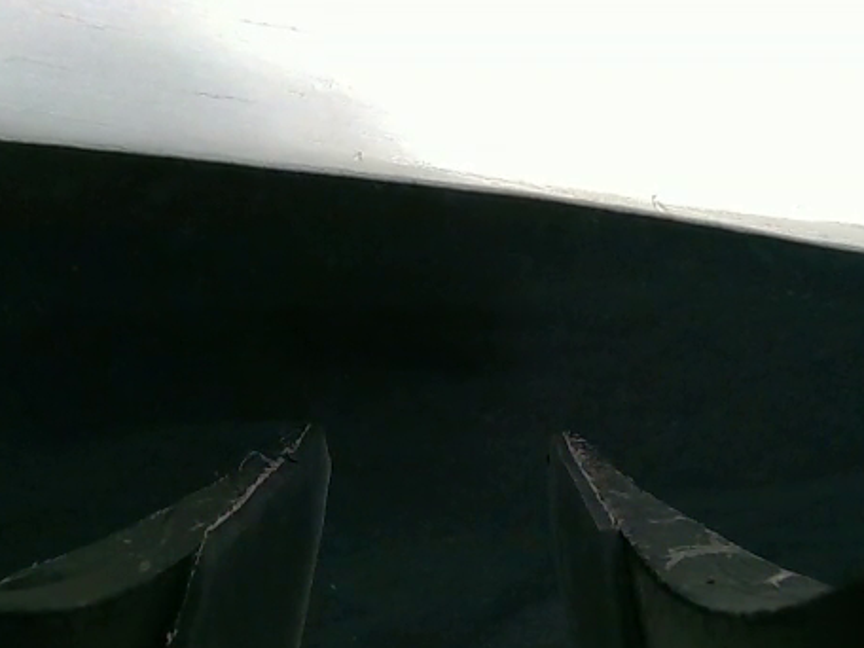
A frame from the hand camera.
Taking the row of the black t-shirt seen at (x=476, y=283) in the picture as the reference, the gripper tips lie below it.
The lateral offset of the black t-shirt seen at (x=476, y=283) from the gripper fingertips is 0.8 cm right.
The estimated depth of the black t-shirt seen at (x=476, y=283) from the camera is 15.5 cm.
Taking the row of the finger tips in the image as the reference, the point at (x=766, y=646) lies below it.
